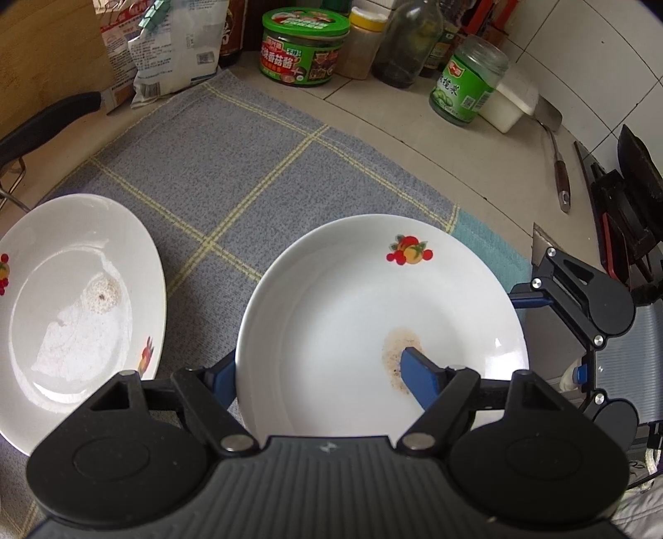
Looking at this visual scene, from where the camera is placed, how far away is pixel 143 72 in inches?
8.54

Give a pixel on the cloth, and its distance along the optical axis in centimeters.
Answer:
(232,174), 23.9 centimeters

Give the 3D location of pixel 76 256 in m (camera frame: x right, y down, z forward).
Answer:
(-0.185, -0.016, 0.170)

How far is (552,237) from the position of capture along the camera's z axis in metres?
0.330

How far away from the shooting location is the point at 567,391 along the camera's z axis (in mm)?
187

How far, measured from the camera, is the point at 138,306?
0.167 m

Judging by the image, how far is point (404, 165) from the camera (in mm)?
296

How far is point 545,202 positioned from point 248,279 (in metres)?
0.414

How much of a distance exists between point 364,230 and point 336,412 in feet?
0.323

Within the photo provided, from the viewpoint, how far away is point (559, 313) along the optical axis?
17.1 cm

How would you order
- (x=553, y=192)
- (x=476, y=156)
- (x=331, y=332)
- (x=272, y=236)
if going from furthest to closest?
(x=553, y=192), (x=476, y=156), (x=272, y=236), (x=331, y=332)

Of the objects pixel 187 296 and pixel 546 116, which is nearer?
pixel 187 296

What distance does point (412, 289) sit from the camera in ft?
0.602

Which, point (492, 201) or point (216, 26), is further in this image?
point (492, 201)

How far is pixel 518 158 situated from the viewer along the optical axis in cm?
38.6

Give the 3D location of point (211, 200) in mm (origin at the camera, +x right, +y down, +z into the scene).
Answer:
(-92, -61, 224)

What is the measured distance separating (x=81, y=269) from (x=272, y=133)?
203mm

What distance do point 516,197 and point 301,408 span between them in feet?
1.185
